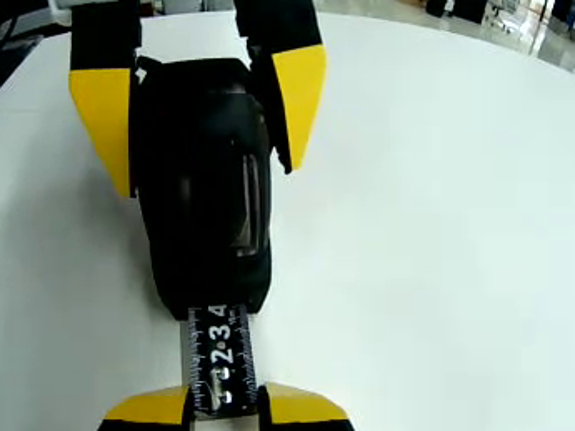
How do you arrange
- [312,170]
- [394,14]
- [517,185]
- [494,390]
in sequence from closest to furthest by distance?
[494,390] < [312,170] < [517,185] < [394,14]

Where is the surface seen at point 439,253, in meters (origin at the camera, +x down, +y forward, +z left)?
(0.020, 0.184, -0.085)

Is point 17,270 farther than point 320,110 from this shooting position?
No

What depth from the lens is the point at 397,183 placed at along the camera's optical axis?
0.22 meters

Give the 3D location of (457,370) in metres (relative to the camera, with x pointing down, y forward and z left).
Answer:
(0.069, 0.140, -0.082)

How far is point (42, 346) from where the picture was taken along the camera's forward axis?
118 mm

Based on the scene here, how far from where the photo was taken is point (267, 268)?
13.2cm

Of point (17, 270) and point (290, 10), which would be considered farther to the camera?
point (17, 270)

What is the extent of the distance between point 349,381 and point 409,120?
0.21m

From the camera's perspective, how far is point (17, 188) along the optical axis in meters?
0.17

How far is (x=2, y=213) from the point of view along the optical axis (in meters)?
0.16

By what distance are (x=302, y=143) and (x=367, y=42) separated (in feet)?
1.08

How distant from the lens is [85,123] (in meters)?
0.10

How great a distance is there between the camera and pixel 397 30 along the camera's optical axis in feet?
1.49

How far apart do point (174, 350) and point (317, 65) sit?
124 mm

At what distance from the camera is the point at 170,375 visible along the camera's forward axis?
123 mm

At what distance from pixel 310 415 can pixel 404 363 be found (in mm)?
69

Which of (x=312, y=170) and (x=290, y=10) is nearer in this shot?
(x=290, y=10)

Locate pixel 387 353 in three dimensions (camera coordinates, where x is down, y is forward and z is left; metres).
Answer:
(0.059, 0.142, -0.046)

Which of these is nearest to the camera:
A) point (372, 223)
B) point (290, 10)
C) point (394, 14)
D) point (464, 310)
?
point (290, 10)

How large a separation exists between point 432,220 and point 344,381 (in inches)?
4.42

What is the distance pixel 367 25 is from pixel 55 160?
43.7cm

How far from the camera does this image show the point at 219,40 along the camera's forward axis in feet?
1.13
